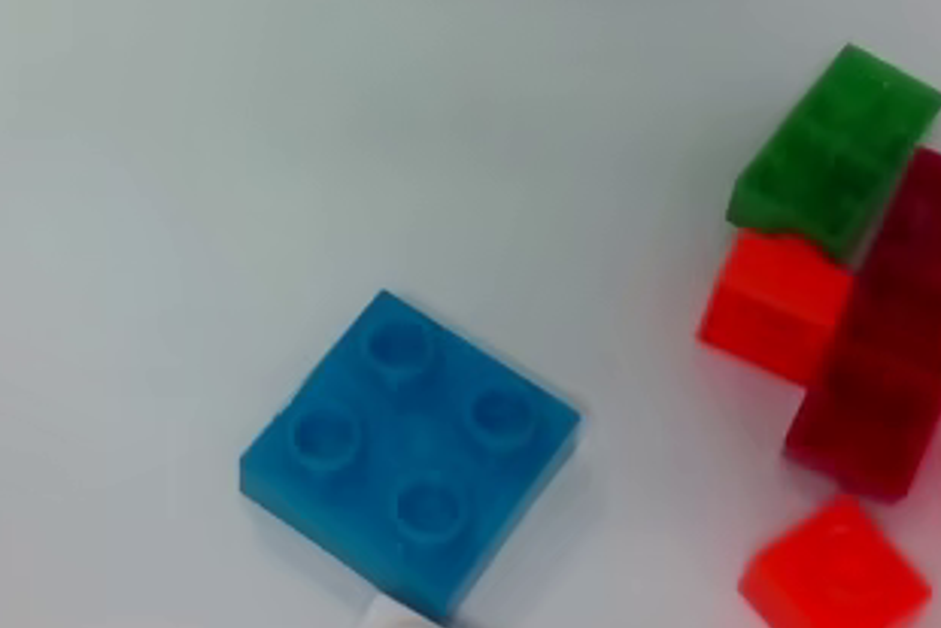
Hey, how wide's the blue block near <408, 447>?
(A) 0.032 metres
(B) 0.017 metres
A
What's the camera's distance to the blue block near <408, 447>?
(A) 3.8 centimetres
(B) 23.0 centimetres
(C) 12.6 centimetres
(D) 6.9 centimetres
B
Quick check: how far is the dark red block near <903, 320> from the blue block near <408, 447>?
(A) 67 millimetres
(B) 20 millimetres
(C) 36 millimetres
A
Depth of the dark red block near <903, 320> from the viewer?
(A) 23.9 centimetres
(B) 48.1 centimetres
A
